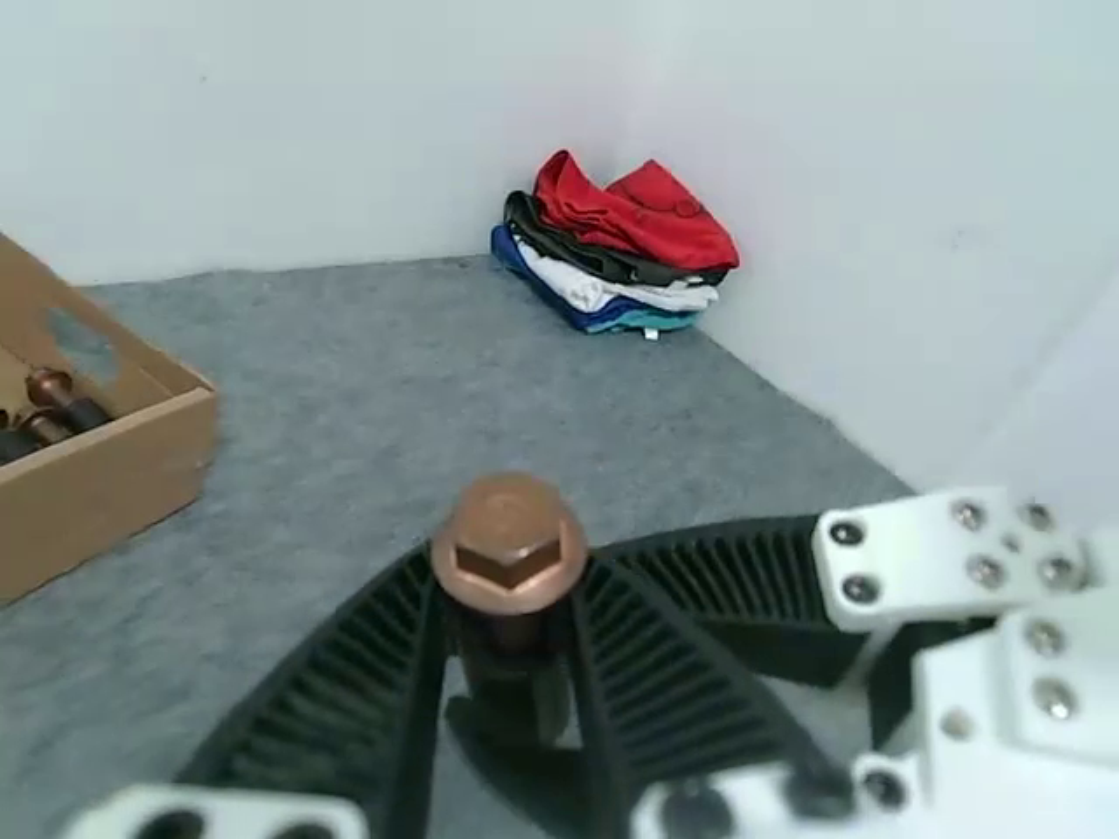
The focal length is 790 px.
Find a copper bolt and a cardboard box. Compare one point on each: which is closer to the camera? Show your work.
Copper bolt: pixel (511, 546), depth ≈ 11.3 cm
Cardboard box: pixel (95, 488), depth ≈ 31.8 cm
Comparison: 11.3 < 31.8
Closer: copper bolt
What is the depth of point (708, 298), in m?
0.743
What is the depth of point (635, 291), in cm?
69.2
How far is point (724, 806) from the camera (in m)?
0.076
